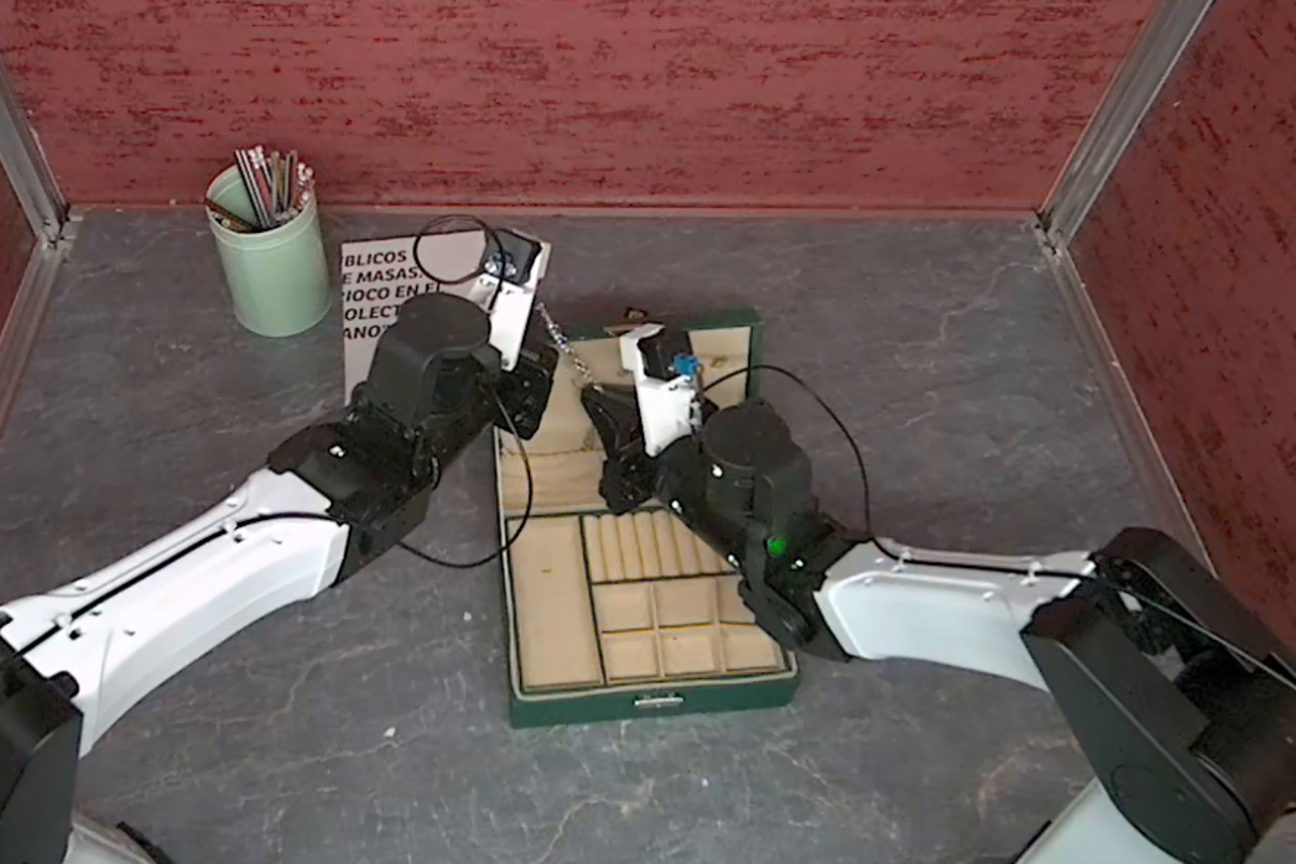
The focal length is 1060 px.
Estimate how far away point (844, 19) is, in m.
1.063
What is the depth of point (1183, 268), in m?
1.061
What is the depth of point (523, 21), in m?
1.068
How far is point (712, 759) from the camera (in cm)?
85.2
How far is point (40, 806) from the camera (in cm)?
43.6
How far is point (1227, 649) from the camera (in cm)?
48.9
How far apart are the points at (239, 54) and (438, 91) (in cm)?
20.9
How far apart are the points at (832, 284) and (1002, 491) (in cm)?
28.4
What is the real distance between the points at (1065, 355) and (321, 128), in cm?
83.9
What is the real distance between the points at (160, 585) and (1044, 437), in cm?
88.8
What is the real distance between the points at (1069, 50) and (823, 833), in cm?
80.3
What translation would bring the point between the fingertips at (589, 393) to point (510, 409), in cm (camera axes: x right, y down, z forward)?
-6.6, 0.1, -13.5
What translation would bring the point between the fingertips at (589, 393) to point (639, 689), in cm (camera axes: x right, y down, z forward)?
3.5, 22.7, -5.7
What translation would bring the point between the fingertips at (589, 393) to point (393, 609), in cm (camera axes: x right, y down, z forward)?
-16.9, 19.3, 4.4
